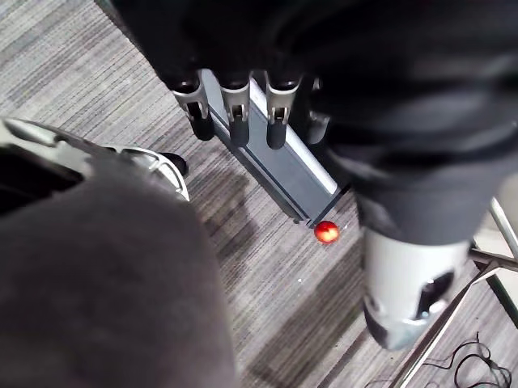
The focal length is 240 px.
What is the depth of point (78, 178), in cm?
15.3
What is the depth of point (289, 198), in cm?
48.9
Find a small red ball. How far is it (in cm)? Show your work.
Pixel: (325, 233)
Opposite edges: (318, 241), (335, 223)
Apparent span = sqrt((335 - 318)**2 + (241 - 223)**2) = 25 px
True span ~ 6.2 cm
Distance = focal length * true span / apparent span = 240 * 6.2 / 25 = 59.5 cm
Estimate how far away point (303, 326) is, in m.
0.686
